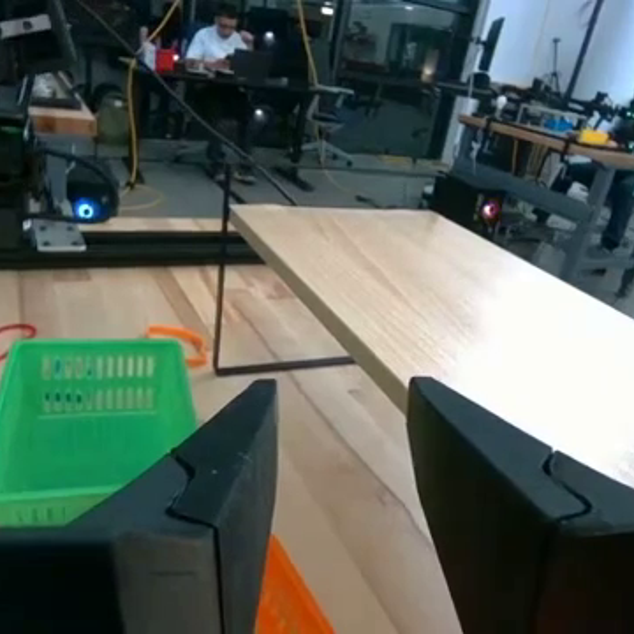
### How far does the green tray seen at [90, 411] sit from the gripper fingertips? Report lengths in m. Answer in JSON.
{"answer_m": 0.351}

